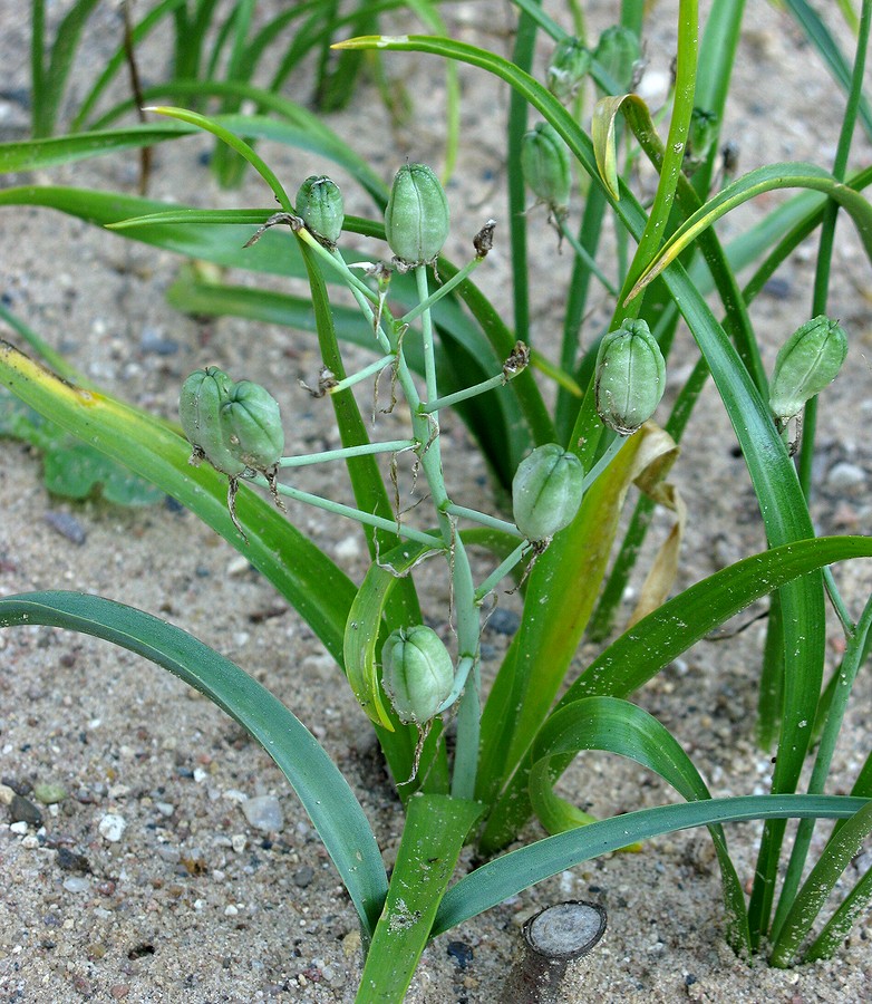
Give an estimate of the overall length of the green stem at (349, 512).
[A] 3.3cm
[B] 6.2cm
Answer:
[A] 3.3cm
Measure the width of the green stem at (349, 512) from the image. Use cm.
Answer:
0.2cm
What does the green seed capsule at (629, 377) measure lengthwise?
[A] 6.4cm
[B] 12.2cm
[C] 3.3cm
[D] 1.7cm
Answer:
[D] 1.7cm
